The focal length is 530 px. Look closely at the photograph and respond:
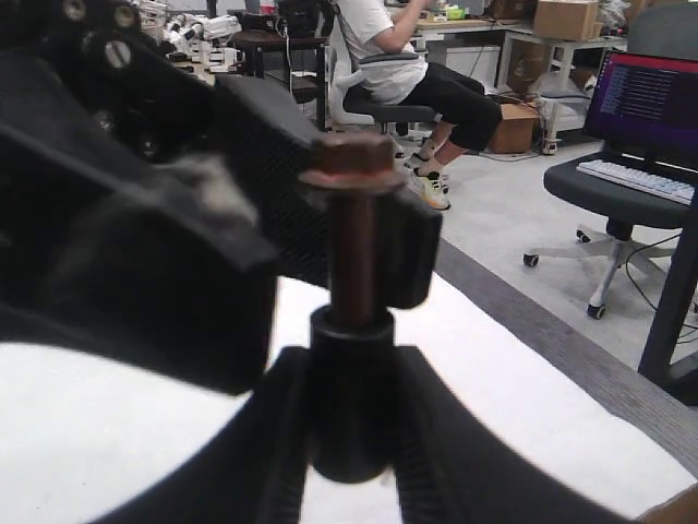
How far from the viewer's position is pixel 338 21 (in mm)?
2298

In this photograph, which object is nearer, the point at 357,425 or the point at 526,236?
the point at 357,425

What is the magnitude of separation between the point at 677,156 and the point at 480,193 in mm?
1054

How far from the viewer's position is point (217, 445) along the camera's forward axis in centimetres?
7.8

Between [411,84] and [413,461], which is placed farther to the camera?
[411,84]

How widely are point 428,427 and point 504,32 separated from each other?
3707 mm

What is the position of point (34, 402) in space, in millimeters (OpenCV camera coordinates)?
(-301, 157, 513)

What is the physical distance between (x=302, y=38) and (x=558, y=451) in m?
1.787

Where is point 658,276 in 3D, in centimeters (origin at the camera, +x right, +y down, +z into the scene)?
(110.6, 14.2, 193.1)

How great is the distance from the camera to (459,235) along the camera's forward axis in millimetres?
2379

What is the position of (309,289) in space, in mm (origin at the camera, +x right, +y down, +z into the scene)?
(-52, 68, 689)

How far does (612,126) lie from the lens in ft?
6.523

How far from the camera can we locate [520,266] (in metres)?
2.145

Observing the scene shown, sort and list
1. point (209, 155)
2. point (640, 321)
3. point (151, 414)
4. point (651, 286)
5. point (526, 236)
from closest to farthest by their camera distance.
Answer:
1. point (209, 155)
2. point (151, 414)
3. point (640, 321)
4. point (651, 286)
5. point (526, 236)

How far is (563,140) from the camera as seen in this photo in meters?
3.369

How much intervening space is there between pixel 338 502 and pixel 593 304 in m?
1.656

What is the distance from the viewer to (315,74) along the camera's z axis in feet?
7.143

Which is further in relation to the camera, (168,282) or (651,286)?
(651,286)

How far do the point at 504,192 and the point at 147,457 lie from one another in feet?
8.469

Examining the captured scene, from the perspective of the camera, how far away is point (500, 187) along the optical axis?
288.2 centimetres

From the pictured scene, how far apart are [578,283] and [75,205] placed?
216.6cm

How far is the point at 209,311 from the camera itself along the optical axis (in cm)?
7.9

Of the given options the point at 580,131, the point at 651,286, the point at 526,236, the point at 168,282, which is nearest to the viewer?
the point at 168,282
